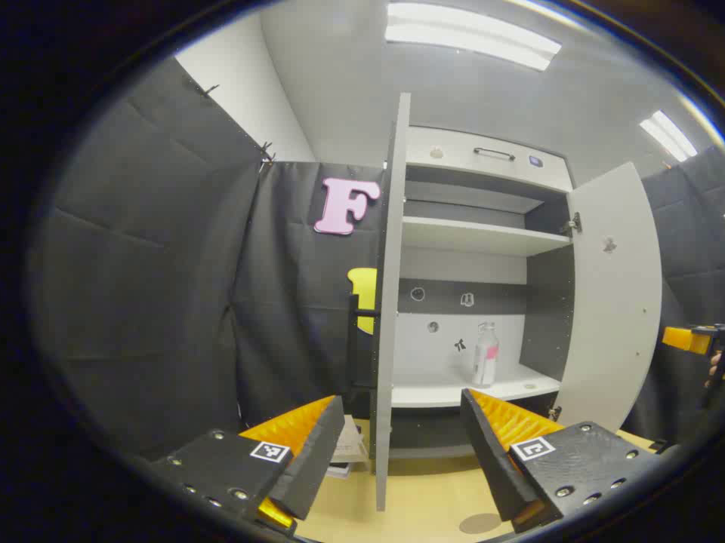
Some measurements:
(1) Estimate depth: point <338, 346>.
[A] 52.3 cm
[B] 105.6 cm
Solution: B
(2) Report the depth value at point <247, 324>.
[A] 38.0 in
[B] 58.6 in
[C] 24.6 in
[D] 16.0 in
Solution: A
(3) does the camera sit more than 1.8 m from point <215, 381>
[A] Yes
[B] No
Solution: B
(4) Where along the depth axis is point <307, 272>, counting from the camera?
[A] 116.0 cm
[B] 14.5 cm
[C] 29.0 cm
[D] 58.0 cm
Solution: A
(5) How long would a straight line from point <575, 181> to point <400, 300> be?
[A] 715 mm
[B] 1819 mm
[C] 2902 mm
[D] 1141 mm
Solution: A
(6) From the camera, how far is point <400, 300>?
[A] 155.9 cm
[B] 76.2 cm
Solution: B
